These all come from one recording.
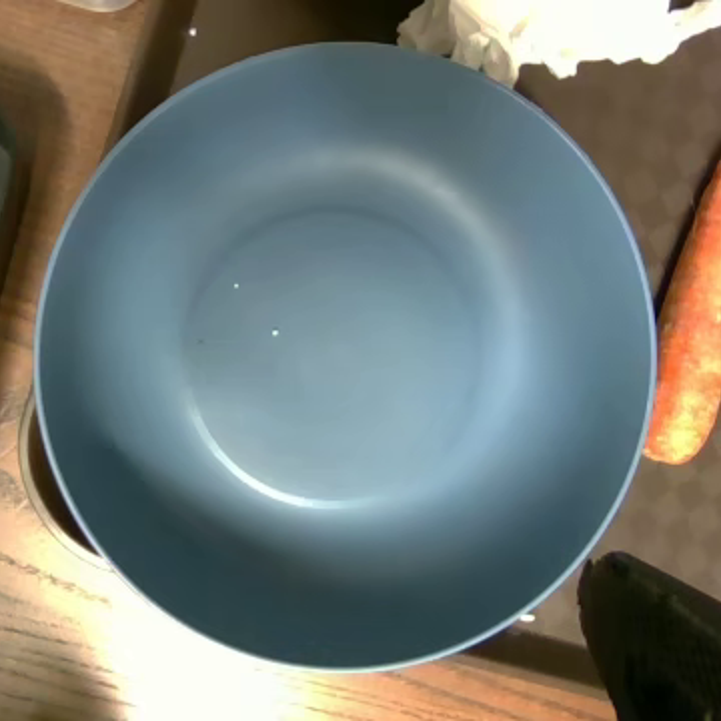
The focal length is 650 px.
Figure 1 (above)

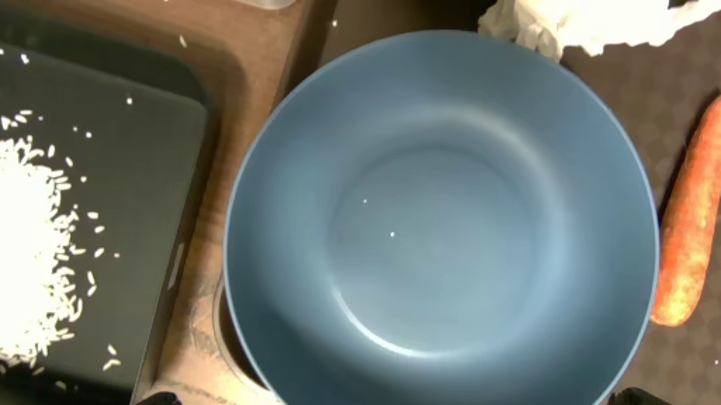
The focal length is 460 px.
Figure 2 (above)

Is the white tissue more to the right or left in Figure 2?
right
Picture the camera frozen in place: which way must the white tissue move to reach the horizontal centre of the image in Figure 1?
left
